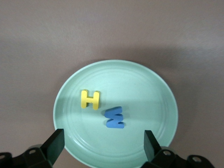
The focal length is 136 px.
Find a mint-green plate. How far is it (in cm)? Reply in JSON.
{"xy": [154, 90], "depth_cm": 21.8}
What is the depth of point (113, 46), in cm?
21.4
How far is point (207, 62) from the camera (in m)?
0.216
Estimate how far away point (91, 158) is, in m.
0.249
